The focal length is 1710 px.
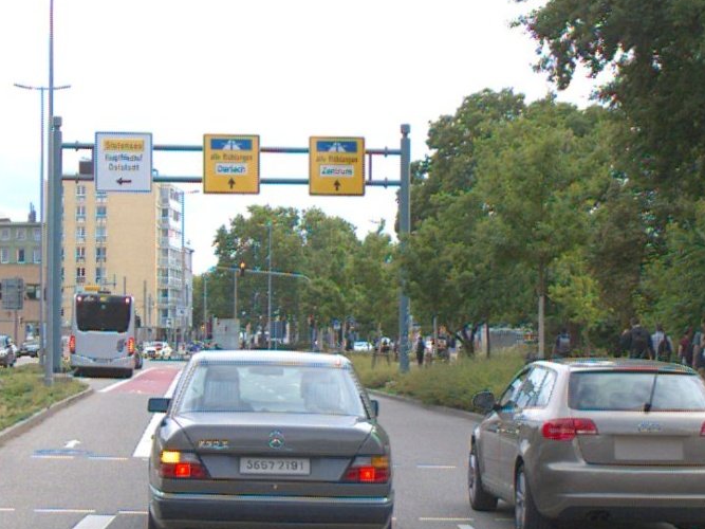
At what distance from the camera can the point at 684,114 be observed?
41005 millimetres

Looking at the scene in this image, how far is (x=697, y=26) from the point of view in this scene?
41026mm

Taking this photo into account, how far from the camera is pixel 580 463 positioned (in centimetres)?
1268

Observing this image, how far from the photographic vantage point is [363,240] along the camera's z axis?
5998 centimetres

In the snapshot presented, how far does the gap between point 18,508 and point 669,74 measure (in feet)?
98.5

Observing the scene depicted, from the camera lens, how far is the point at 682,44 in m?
42.4

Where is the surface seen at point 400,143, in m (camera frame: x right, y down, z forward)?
(1.47, -3.54, 52.99)

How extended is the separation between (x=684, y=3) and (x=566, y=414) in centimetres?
2740

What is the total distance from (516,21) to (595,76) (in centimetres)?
240

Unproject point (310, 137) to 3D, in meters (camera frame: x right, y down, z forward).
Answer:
(-1.31, -3.74, 52.70)

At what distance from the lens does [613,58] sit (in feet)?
140

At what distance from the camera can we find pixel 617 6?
131ft

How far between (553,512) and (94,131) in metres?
39.5

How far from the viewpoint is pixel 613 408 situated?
42.0 ft

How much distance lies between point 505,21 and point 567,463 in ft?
105

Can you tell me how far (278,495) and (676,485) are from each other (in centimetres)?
353

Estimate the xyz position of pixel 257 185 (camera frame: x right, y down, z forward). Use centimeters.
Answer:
(-294, -228, 5226)

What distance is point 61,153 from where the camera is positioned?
51.3 meters
